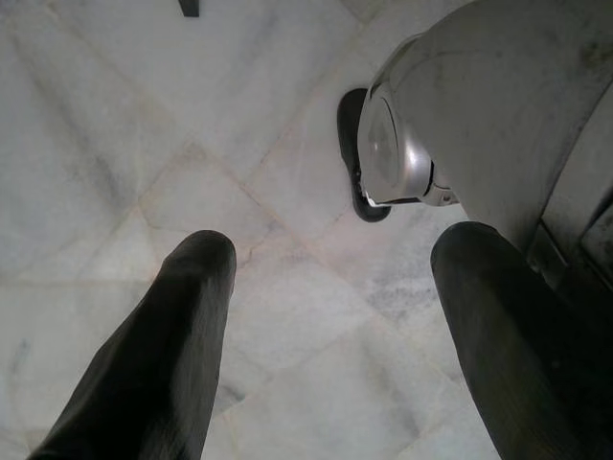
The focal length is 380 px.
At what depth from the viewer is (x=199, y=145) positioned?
22.07 inches

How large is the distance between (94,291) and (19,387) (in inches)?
10.47

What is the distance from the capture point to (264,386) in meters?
0.676

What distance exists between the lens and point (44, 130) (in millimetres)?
564

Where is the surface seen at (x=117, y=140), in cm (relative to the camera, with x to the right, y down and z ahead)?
(-28.1, -13.2, 56.4)

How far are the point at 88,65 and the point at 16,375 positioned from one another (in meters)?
0.565

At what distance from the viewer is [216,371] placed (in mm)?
89

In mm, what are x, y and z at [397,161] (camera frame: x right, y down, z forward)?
(55, -42, 236)

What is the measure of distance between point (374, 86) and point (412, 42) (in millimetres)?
75

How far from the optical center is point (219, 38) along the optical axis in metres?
0.511

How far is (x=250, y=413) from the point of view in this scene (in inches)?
27.31

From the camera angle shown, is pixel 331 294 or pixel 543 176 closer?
pixel 543 176

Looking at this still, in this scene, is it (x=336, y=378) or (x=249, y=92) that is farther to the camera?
(x=336, y=378)

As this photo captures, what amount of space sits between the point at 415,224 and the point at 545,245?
0.498 m

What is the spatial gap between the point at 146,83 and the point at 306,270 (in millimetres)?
357

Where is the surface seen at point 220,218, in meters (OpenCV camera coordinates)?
(-0.134, -0.018, 0.594)

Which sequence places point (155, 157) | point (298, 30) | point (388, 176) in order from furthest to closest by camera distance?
point (155, 157) > point (298, 30) > point (388, 176)

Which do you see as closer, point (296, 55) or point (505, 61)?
point (505, 61)

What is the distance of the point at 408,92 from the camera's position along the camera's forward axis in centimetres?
18.3

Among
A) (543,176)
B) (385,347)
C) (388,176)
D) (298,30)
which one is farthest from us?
(385,347)

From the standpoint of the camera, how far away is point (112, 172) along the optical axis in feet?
1.903

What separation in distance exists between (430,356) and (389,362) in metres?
0.069

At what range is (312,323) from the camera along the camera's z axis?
63.7 cm
